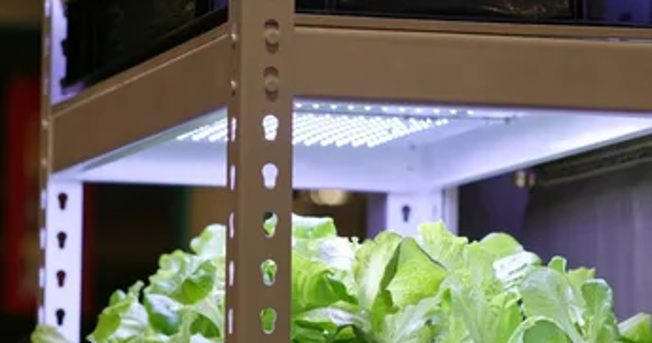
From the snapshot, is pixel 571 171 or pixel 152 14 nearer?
pixel 152 14

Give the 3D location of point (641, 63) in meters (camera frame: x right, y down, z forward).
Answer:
(0.25, -0.08, 1.40)

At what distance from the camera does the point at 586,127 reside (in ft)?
5.10

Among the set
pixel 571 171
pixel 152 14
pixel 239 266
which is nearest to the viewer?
pixel 239 266

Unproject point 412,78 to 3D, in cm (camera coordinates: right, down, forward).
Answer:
(7, -7, 137)

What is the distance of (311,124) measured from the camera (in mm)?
1651

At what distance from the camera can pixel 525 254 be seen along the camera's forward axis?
5.04ft

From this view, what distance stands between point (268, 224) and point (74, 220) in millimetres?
696

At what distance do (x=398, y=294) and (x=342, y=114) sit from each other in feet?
0.72

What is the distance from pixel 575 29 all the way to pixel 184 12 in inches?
13.0

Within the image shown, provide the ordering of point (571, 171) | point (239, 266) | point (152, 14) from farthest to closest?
point (571, 171)
point (152, 14)
point (239, 266)

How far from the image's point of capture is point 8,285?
186 inches

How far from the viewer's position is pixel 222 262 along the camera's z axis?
1.74 metres

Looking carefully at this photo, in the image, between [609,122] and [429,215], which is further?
[429,215]

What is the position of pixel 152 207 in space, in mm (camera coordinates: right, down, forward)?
(-475, 99, 4878)

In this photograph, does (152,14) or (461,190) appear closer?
(152,14)

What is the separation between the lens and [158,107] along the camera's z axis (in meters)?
1.53

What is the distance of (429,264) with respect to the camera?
4.61ft

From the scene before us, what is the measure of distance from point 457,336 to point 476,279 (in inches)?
2.0

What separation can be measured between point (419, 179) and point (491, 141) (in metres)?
0.26

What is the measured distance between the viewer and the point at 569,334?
146cm

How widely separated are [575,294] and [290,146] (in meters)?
0.31

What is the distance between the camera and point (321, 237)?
1630mm
